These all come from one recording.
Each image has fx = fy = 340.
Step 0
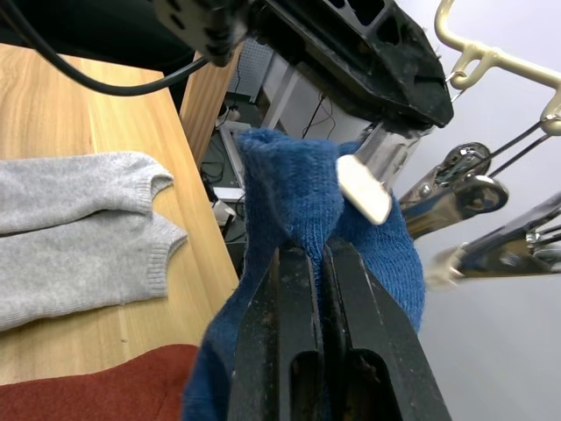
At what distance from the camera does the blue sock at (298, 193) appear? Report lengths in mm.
Roughly 93 millimetres

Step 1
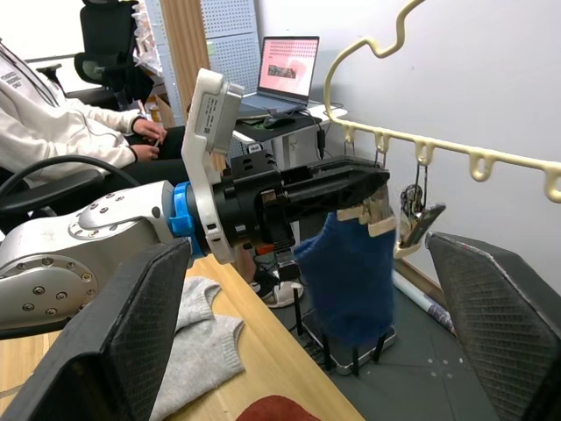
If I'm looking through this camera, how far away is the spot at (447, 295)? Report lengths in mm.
Roughly 97 millimetres

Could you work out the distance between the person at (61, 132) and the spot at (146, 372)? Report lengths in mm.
Roughly 1075 millimetres

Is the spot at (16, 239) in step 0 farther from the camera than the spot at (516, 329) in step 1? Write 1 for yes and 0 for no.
1

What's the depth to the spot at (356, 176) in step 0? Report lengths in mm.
Roughly 116 millimetres

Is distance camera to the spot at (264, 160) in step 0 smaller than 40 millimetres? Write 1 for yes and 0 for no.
0

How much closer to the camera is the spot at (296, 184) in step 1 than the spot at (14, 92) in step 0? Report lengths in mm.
132 millimetres

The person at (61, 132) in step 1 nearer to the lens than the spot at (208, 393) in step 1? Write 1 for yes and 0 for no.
0

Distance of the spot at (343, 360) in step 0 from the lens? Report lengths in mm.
Roughly 62 millimetres

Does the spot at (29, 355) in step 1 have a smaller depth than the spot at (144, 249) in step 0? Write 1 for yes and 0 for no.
0

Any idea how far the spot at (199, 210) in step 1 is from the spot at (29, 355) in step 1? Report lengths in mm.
Roughly 339 millimetres

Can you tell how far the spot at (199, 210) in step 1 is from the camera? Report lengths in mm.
Roughly 210 millimetres

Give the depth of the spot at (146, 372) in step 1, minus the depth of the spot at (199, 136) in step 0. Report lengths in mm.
-392 millimetres

